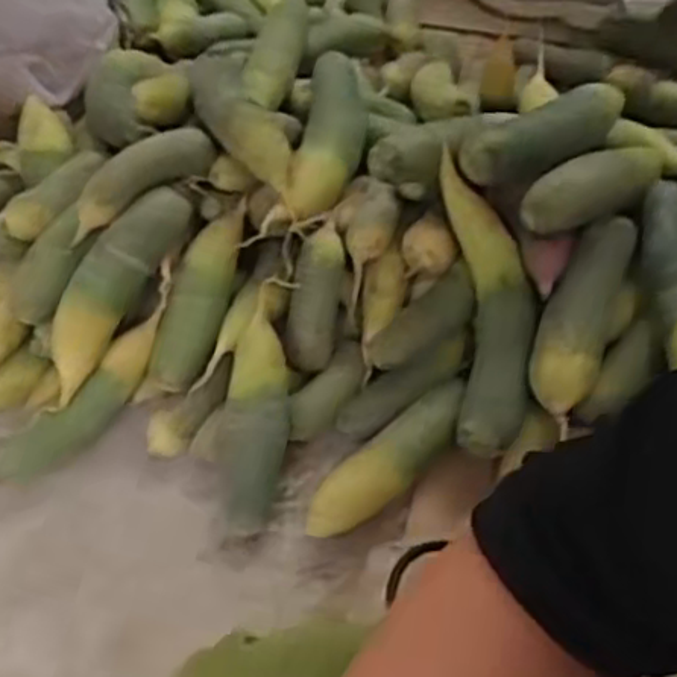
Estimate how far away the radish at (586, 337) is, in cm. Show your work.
Opposite edges: (622, 216), (560, 433)
True size ≈ 21.8 cm
Apparent size = √((622 - 560)² + (433 - 216)²) = 226 px
Focal length ≈ 980 px
Depth = focal length × true size / apparent size = 980 × 21.8 / 226 = 94.5 cm
